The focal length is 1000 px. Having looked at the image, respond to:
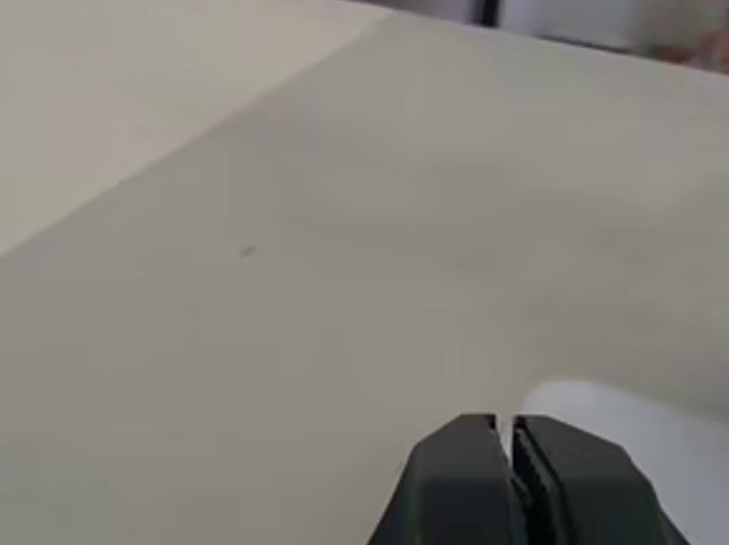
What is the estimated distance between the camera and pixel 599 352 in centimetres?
33.6

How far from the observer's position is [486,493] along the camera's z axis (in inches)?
2.91

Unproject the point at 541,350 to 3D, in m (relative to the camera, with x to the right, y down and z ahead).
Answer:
(0.060, 0.027, 0.335)

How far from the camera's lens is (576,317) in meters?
0.357

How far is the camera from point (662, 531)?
70 mm

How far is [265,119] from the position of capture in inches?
20.02

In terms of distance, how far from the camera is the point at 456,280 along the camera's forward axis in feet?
1.222

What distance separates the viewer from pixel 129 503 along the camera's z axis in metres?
0.246

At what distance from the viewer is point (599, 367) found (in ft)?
1.070

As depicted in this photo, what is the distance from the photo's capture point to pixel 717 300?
38.0 centimetres
